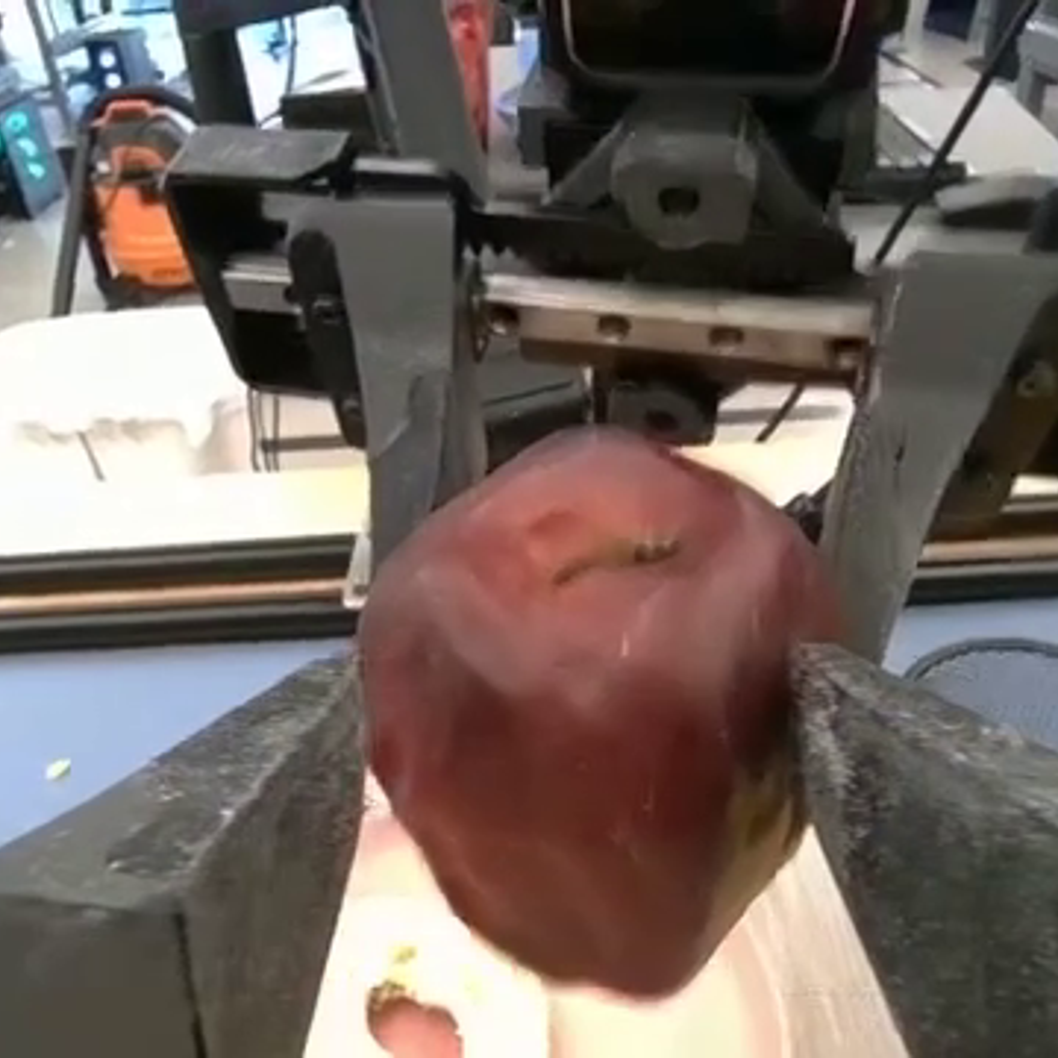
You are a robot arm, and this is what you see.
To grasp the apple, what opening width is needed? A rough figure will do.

0.06 m

